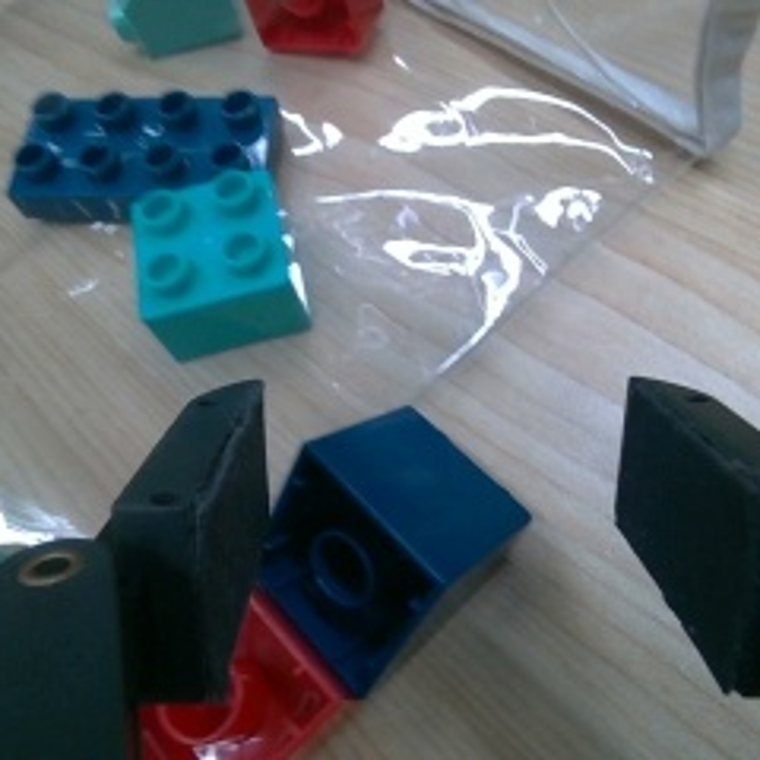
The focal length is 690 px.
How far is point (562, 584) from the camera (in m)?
0.12
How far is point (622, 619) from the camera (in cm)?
12.1
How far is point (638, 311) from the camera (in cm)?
14.7
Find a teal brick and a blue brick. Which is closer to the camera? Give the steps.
Teal brick: at (216, 273), depth: about 13.9 cm
Blue brick: at (118, 147), depth: about 16.7 cm
Depths: 13.9 < 16.7
Closer: teal brick
